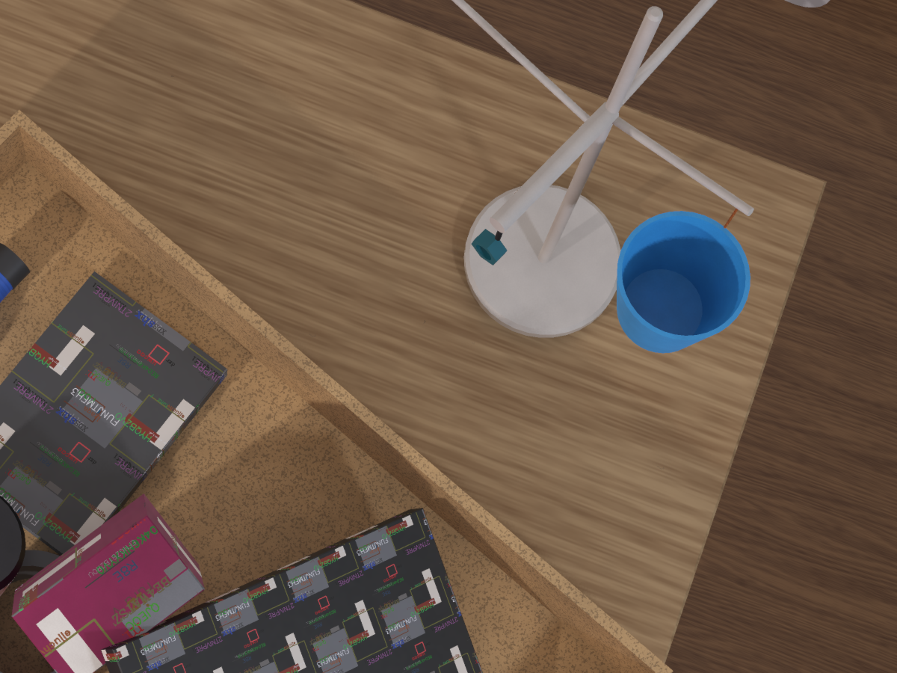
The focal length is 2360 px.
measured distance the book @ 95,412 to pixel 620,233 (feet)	1.3
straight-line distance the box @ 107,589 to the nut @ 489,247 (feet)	1.1
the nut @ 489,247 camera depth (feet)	4.8
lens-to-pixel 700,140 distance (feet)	5.9
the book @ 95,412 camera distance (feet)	5.5
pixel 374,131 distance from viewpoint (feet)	5.8
